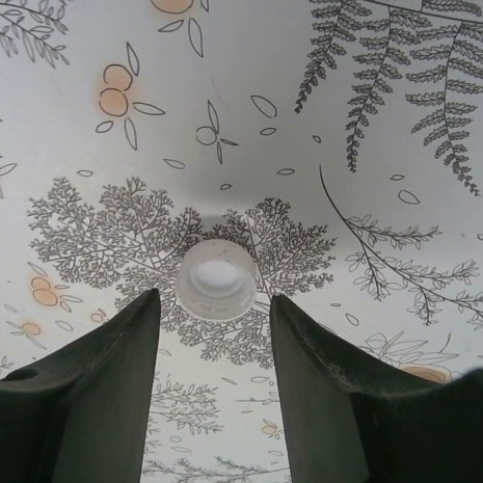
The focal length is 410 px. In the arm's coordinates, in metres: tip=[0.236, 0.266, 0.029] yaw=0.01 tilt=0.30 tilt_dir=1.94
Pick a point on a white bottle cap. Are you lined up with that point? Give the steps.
White bottle cap: at (215, 283)
Spot straight below the gripper: (218, 278)
Gap right in the picture ≈ -0.001 m
Gap up in the picture ≈ -0.003 m
Picture right, in the arm's axes = (cos(yaw), sin(yaw)) = (cos(0.01), sin(0.01)) = (1.000, 0.010)
Picture up, in the arm's axes = (-sin(yaw), cos(yaw)) = (-0.010, 1.000)
Move = gap right × picture right + gap up × picture up = -0.001 × (1.000, 0.010) + (-0.003) × (-0.010, 1.000) = (-0.001, -0.003) m
New position = tip + move = (0.236, 0.266) + (-0.001, -0.003) = (0.235, 0.263) m
Distance to move = √((-0.001)² + (-0.003)²) = 0.003 m
Lined up (within 0.02 m)? 0.003 < 0.02, so yes
